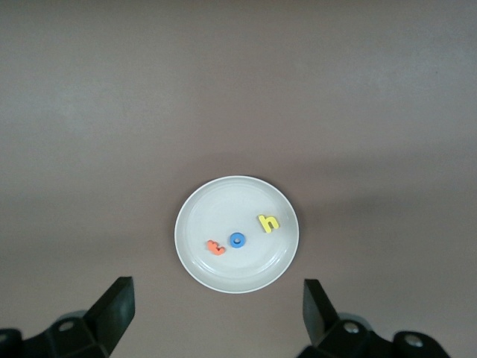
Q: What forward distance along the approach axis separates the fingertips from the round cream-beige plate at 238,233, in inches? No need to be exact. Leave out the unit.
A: 12
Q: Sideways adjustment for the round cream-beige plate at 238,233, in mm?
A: right 10
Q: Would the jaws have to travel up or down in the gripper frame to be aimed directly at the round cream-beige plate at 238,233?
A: down
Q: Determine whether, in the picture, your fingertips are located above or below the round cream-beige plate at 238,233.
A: below
